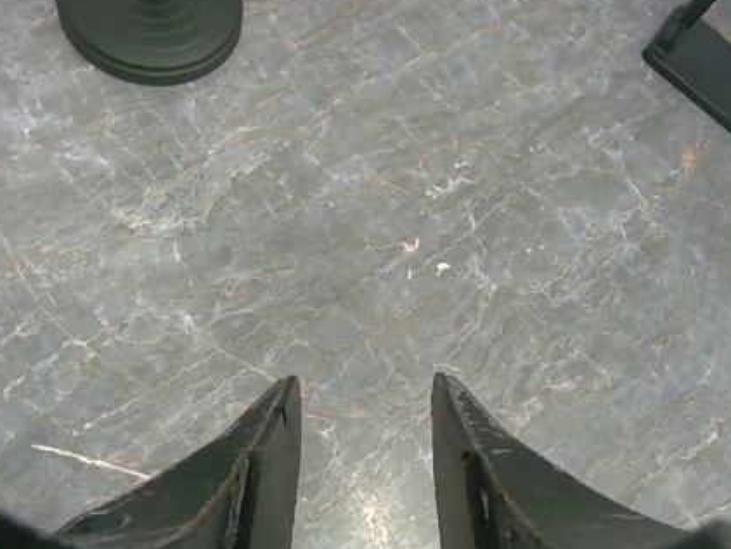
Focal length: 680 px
Query: So how much further back is point (619, 305) than point (163, 421), then in inches? Just the number.
Result: 3.8
Query: So how far away from us is point (418, 198) in this picture in inches? Just the number.
Result: 17.6
Query: How far is point (101, 477) from where the picture was taken in inches? Just the number.
Result: 13.7
Query: Is point (685, 255) further away from the camera than point (113, 361)?
Result: Yep
Query: point (135, 37) further than 20 inches from cam
Result: Nope
Query: Distance, point (685, 255) to point (101, 477) in inches? Just the number.
Result: 16.2
